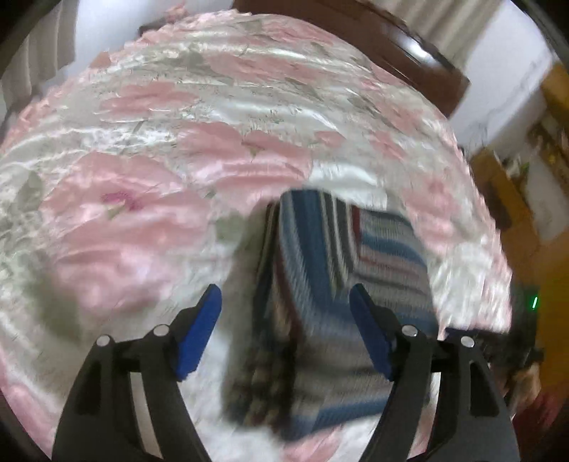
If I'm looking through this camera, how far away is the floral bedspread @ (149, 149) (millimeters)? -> Approximately 231 millimeters
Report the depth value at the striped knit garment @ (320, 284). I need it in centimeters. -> Approximately 19 centimeters
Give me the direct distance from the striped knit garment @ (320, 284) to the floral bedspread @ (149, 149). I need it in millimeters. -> Approximately 264 millimeters
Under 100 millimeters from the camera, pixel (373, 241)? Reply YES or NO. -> NO
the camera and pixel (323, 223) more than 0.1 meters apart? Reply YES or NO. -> YES
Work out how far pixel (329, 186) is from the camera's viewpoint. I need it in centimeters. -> Approximately 34 centimeters
